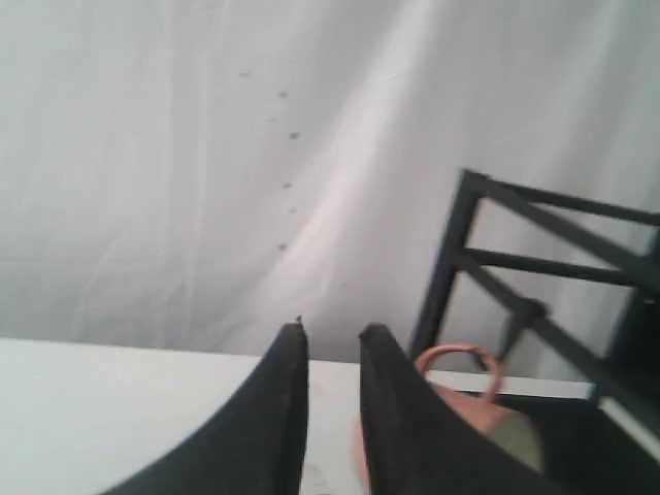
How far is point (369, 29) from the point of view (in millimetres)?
698

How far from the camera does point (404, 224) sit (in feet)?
2.772

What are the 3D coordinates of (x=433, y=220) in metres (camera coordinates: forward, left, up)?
(0.850, -0.176, 0.008)

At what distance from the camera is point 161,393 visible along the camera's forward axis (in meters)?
0.618

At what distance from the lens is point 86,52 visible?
65.4 cm

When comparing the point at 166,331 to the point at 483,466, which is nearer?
the point at 483,466

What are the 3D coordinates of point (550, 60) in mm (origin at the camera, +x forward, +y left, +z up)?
(780, -337, 250)

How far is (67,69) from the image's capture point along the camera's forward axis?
65.6 cm

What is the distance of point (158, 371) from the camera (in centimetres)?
65.7

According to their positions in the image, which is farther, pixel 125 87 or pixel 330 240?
pixel 330 240

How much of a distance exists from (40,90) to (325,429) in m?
0.562

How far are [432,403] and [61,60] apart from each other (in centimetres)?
71.1

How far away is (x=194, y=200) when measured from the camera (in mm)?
758

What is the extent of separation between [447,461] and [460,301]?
933 millimetres

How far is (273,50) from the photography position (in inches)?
27.50

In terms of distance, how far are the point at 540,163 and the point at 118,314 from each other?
719mm

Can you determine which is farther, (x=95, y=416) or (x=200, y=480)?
(x=95, y=416)
